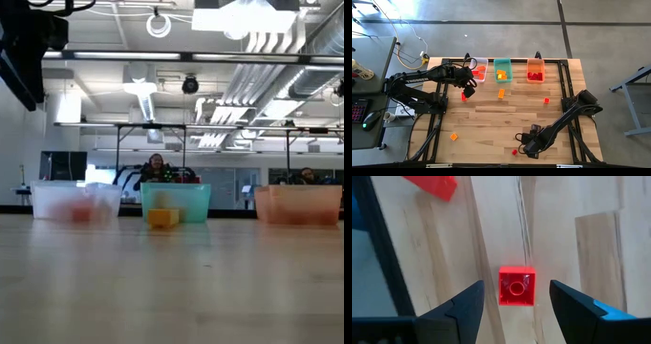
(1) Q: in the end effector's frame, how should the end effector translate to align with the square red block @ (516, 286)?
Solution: left: 0.0 cm, then down: 1.4 cm
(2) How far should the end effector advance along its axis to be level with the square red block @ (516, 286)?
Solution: 2.3 cm
